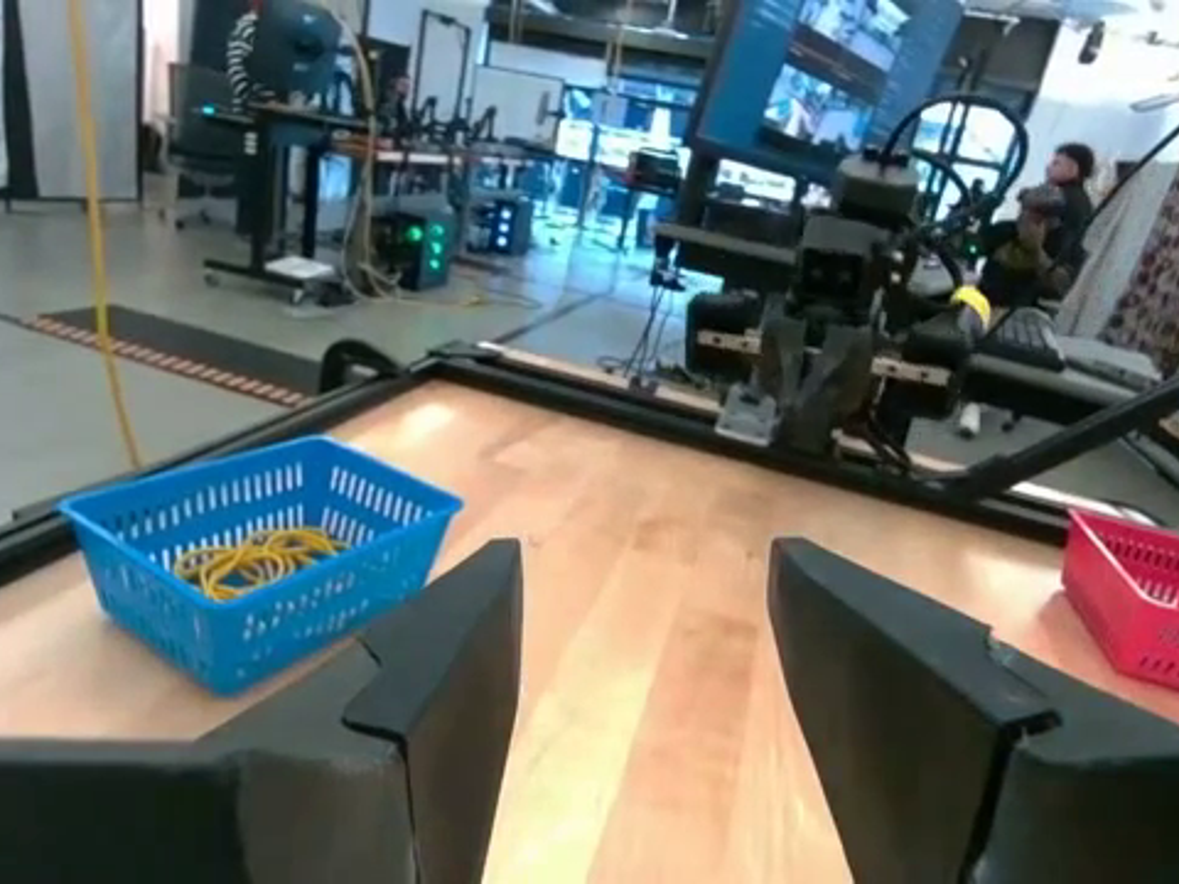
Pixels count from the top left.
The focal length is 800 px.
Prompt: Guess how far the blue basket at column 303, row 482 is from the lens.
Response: It's roughly 45.5 centimeters from the lens.

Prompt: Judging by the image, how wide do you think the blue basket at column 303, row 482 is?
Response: Around 16.0 centimeters across.

